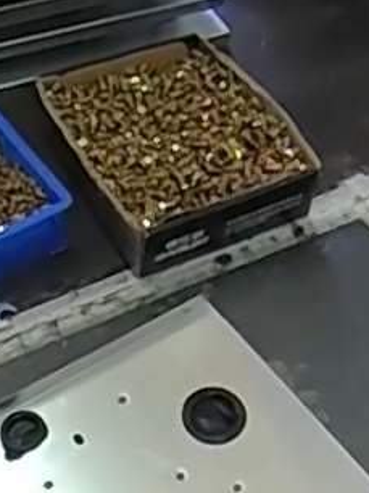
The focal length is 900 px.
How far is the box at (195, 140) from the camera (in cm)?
77.3
